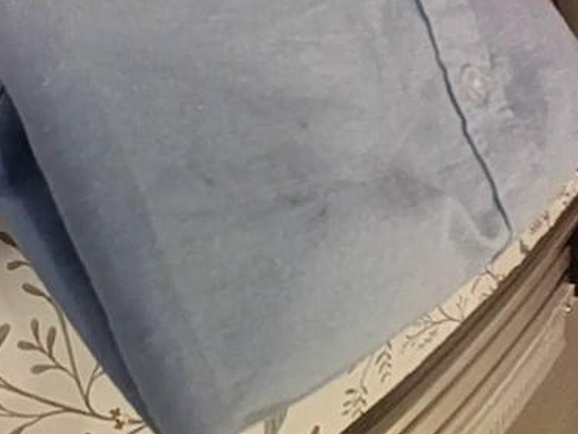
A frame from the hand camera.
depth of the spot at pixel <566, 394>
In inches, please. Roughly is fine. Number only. 22
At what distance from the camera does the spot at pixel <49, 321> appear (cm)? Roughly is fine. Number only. 15
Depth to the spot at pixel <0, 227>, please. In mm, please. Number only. 138
